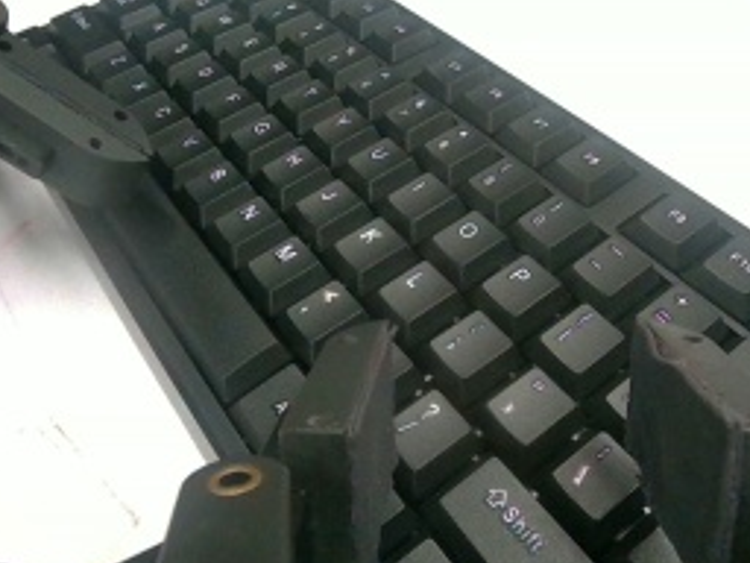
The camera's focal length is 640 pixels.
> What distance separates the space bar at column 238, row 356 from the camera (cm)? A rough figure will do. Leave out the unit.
14
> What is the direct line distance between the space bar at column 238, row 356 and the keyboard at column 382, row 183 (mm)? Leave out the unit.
59
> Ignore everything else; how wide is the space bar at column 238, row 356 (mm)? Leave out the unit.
18
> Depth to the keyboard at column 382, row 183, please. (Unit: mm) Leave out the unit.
167
